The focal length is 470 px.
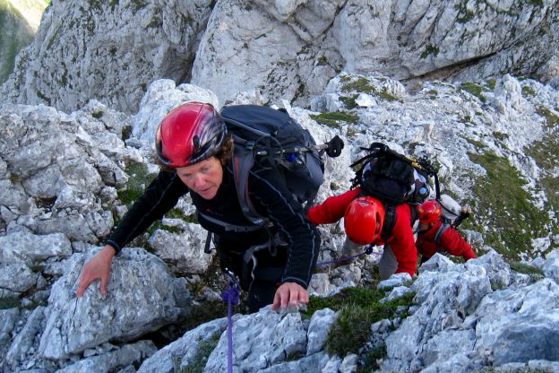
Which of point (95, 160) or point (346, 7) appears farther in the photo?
point (346, 7)

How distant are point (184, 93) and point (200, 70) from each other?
26093 mm

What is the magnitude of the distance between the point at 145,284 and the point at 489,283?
514 centimetres

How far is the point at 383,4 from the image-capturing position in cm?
3616

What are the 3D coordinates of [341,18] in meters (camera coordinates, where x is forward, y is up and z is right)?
(37.59, 13.67, 5.09)

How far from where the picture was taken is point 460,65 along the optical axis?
125ft

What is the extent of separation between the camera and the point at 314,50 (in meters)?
40.8

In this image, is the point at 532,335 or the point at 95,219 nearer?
the point at 532,335

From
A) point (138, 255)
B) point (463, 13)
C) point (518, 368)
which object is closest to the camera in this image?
point (518, 368)

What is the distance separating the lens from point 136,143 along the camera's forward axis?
13.0 m

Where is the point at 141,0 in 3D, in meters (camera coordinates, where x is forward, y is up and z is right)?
(47.63, 18.81, -13.83)

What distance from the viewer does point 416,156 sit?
15796mm

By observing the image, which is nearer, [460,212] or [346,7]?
[460,212]

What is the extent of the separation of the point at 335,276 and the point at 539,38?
3318 cm

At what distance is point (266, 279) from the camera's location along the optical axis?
282 inches

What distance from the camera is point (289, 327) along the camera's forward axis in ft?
20.3

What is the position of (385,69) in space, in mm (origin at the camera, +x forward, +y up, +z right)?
(39220, 9939, 9039)

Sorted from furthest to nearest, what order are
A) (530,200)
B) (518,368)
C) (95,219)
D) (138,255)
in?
(530,200)
(95,219)
(138,255)
(518,368)

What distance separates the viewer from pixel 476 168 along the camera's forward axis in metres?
16.8

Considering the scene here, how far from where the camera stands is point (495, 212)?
1542 cm

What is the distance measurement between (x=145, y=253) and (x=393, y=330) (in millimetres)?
4395

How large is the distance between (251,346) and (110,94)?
4964 cm

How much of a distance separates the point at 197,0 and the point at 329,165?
36.1 metres
